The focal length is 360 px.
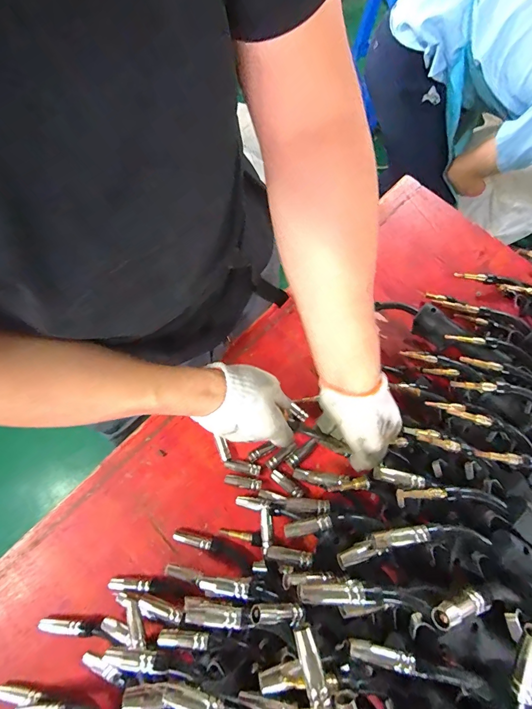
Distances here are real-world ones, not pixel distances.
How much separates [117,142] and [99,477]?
45.0 centimetres

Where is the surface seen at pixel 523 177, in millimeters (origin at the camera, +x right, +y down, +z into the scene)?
(732, -503, 1031)

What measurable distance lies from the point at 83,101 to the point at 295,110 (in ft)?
0.491

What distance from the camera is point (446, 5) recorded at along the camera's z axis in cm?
76.4

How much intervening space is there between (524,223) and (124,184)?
5.235ft

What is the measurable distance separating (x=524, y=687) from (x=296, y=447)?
327 mm

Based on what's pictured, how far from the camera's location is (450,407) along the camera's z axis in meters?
0.451

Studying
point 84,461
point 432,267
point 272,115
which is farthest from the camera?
point 84,461

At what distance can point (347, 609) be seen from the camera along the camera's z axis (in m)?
0.316

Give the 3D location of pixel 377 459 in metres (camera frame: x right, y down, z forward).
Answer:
(0.123, 0.116, 0.399)

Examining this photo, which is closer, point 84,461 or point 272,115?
point 272,115

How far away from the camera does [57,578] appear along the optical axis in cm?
47.8

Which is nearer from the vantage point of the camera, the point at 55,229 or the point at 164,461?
the point at 55,229

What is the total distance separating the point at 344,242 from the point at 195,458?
370 mm

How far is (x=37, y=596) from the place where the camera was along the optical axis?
0.472 m

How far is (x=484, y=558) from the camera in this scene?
35.3 cm

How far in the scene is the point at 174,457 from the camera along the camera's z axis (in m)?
0.527

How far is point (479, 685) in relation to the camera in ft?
0.971

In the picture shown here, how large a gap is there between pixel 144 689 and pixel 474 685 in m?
0.283

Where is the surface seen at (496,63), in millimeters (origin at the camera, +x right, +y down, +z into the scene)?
(486, -612, 763)

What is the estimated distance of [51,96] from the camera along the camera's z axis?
19.0cm

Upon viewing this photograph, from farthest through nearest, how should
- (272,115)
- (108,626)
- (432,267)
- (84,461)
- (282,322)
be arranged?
(84,461) > (432,267) > (282,322) > (108,626) > (272,115)
